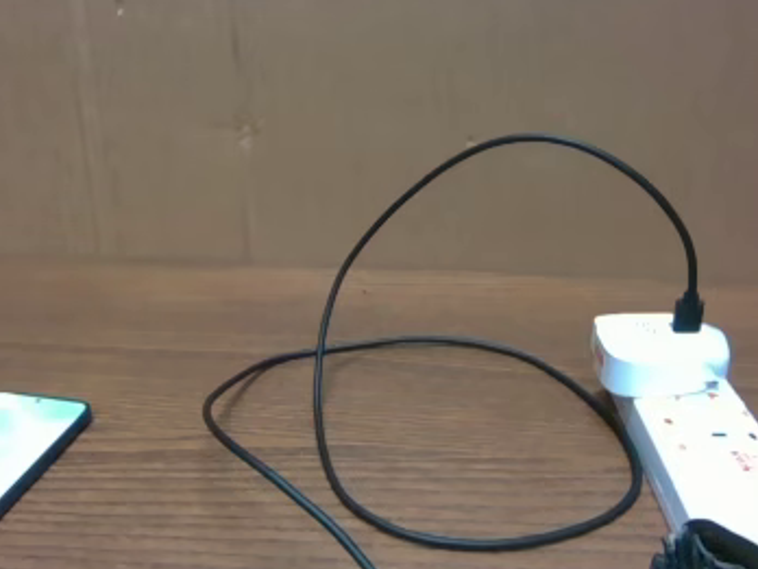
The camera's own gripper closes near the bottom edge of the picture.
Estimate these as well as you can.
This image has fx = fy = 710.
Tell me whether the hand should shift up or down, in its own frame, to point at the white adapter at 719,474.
Down.
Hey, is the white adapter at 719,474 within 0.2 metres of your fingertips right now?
No.
